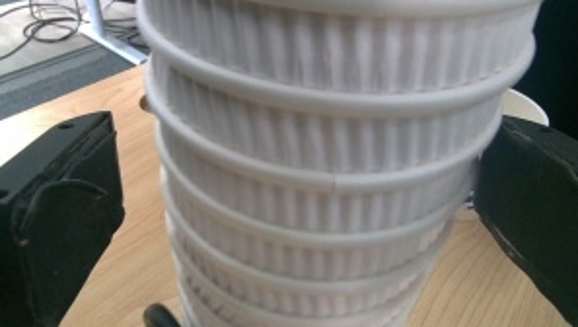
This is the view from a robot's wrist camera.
**Question:** What distance separates pixel (351, 127) from the camera? Report lengths in m. No need to be exact. Leave out the unit.
**Answer:** 0.06

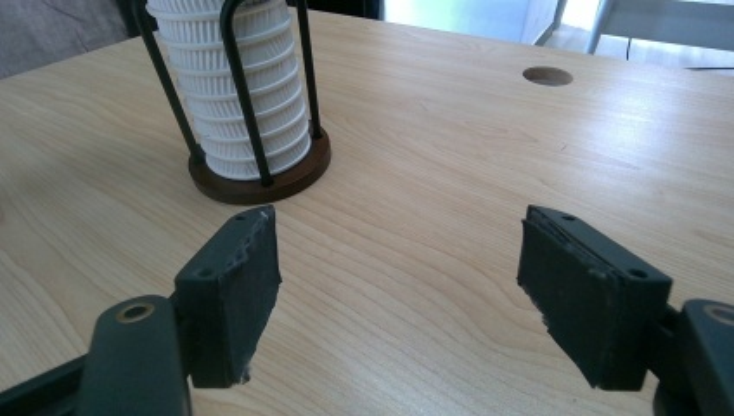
**Question:** What distance separates pixel (537, 193) from the camera? Report lengths in m. No need to be exact. Leave out the unit.
**Answer:** 0.25

